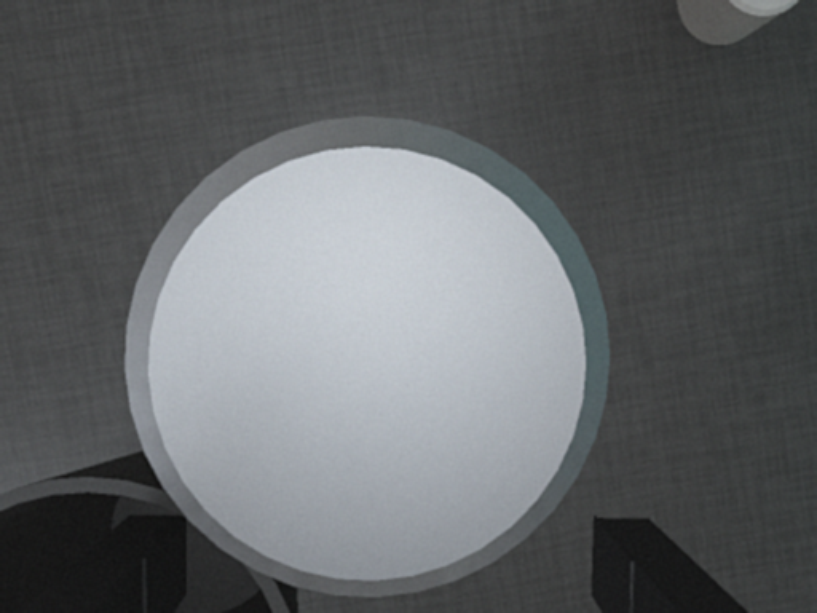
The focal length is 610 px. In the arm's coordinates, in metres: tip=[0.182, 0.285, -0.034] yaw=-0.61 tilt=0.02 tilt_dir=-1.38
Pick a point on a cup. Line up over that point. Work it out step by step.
Cup: at (88, 516)
Going straight down, the gripper lands at: (389, 464)
Error right in the picture ≈ -0.089 m
Error up in the picture ≈ -0.009 m
Picture right, in the arm's axes = (cos(yaw), sin(yaw)) = (cos(-0.61), sin(-0.61)) = (0.820, -0.573)
Picture up, in the arm's axes = (-sin(yaw), cos(yaw)) = (0.573, 0.820)
Move = error right · picture right + error up · picture up = -0.089 · (0.820, -0.573) + (-0.009) · (0.573, 0.820) = (-0.078, 0.044) m
Goal = tip + move = (0.182, 0.285) + (-0.078, 0.044) = (0.104, 0.329) m
Length of the move = √((-0.078)² + 0.044²) = 0.090 m
Lined up already (within 0.02 m)? 0.090 ≥ 0.02, so no
